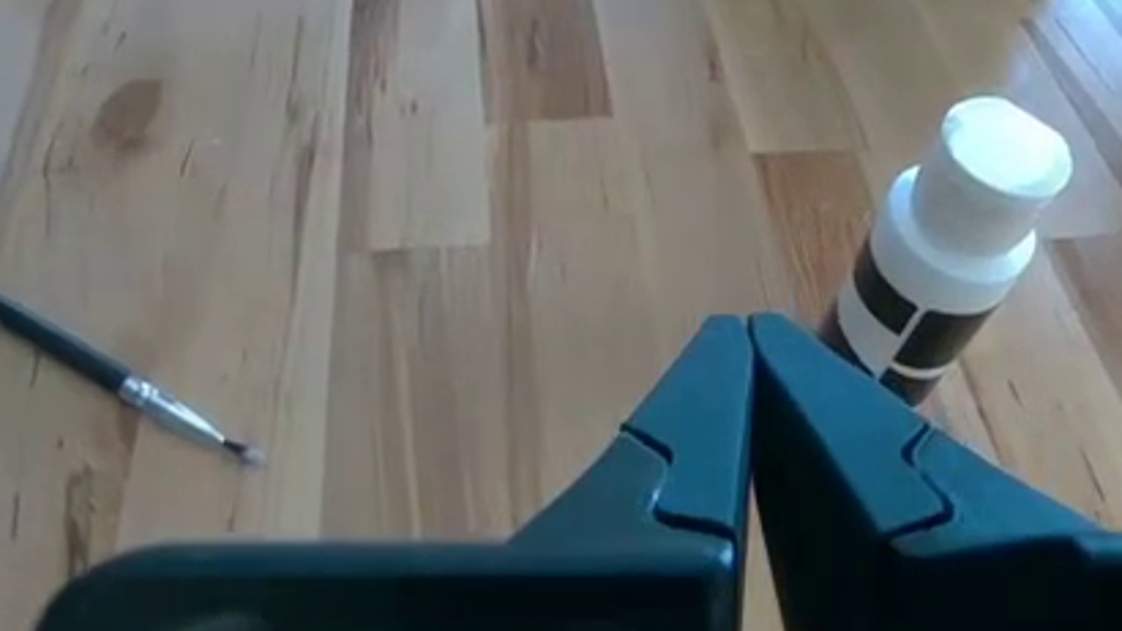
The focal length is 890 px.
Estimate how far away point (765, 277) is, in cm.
27.1
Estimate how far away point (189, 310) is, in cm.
23.7
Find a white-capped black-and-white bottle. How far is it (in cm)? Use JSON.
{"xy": [945, 252], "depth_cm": 18.7}
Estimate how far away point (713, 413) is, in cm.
7.7
